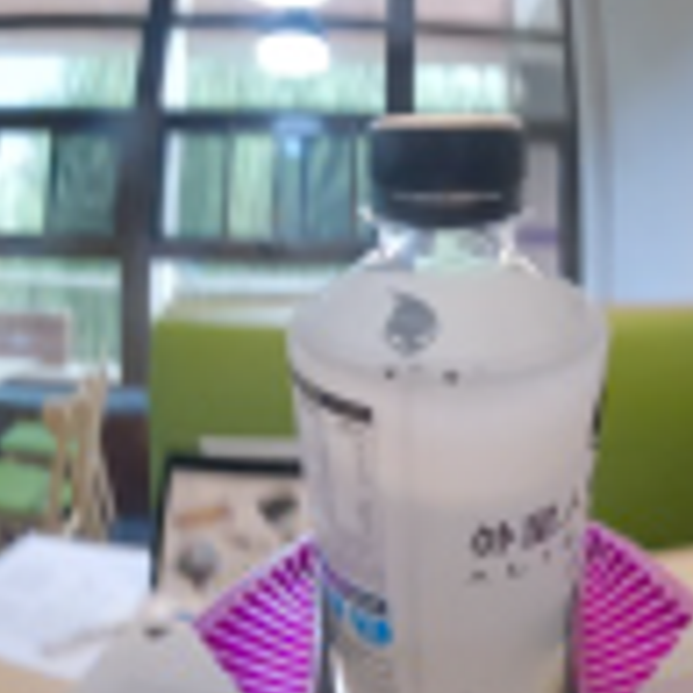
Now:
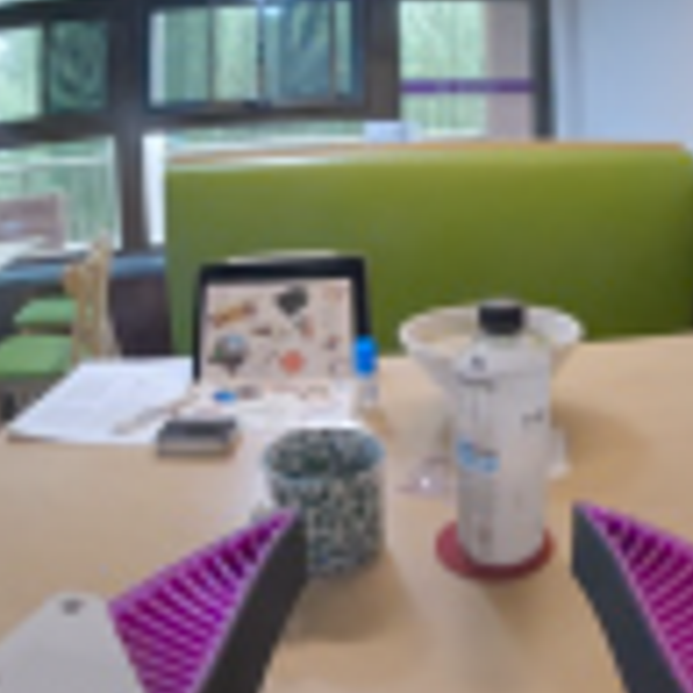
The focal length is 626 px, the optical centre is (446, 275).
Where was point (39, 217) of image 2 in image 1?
[39, 335]
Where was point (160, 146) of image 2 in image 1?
[170, 277]
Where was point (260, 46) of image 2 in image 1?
[278, 183]
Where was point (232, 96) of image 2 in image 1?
[247, 233]
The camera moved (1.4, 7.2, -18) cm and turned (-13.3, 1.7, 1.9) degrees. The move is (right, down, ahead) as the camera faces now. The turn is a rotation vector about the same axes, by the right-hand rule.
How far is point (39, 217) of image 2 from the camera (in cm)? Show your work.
In image 1: (39, 335)
Lens distortion: too large to triangulate
Depth ≈ 280.4 cm
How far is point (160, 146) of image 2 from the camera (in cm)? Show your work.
In image 1: (170, 277)
Lens distortion: too large to triangulate
Depth ≈ 296.2 cm
